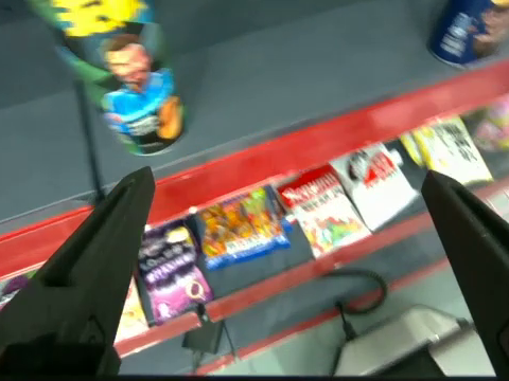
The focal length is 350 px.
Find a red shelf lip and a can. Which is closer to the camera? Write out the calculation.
Red shelf lip: at (230, 305), depth ~ 64.8 cm
Can: at (106, 30), depth ~ 19.8 cm
Depths: 19.8 < 64.8
Closer to the camera: can
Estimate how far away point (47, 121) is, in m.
0.32
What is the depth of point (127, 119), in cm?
25.6
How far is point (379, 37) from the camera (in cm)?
36.1
